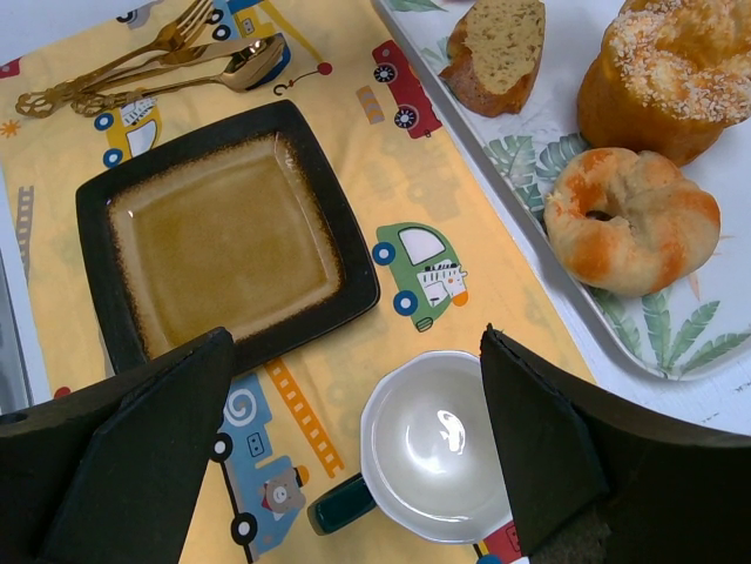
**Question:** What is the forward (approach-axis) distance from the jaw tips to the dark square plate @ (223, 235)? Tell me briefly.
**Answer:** Roughly 0.179 metres ahead of the tips.

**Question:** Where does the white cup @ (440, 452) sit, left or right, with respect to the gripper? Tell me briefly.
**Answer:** Right, I think.

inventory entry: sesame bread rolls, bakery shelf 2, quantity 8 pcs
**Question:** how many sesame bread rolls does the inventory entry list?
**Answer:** 8 pcs

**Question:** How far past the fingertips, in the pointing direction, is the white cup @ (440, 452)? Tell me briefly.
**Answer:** Close to 0.025 metres.

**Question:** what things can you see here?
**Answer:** there's a square plate, some gold-coloured cutlery, a white cup with a dark green handle, a few pieces of bread on a leaf-patterned tray, a yellow cloth with cartoon vehicles, and two dark gripper fingers.

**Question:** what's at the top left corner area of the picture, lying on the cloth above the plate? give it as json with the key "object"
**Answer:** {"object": "gold-coloured cutlery"}

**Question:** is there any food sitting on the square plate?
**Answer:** no, the square plate is empty.

